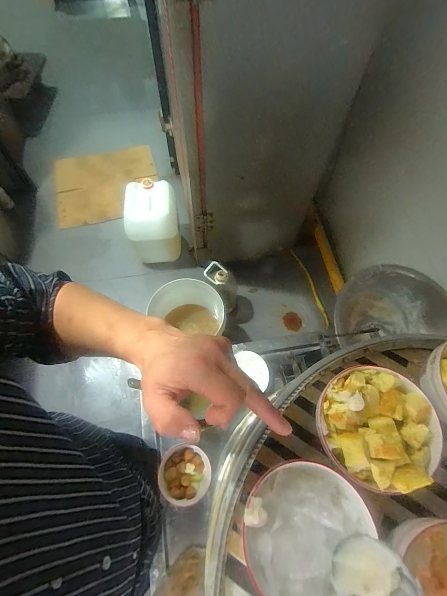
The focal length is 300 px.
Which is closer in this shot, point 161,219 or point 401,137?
point 401,137

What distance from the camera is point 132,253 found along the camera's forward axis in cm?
174.0

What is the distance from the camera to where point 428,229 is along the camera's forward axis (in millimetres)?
1095

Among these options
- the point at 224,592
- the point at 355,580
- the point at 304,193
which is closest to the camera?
the point at 355,580

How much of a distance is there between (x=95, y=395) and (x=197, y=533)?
0.89m

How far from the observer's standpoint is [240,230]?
1.41 meters

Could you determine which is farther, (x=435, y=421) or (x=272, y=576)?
(x=435, y=421)

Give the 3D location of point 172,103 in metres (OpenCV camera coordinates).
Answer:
(-0.247, -0.951, 1.443)

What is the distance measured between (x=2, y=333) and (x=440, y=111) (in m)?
1.32

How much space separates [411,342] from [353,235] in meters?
1.02

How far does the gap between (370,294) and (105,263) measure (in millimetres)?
1414

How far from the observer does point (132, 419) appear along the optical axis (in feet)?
4.50

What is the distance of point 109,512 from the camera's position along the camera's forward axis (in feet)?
1.49

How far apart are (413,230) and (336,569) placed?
1.23 m

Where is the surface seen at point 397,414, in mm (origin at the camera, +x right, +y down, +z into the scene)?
(194, 129, 330)

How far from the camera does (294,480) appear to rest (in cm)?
33.0

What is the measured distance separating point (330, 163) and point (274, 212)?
11.64 inches

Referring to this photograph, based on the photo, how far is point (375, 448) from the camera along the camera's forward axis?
30.8cm

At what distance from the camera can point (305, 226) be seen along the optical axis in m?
1.44

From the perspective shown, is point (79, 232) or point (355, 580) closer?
point (355, 580)

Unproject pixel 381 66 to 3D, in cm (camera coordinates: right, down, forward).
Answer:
(48.7, -71.4, 91.2)

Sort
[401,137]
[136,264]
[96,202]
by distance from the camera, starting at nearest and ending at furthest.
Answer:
[401,137] → [136,264] → [96,202]

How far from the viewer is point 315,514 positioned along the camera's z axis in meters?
0.30
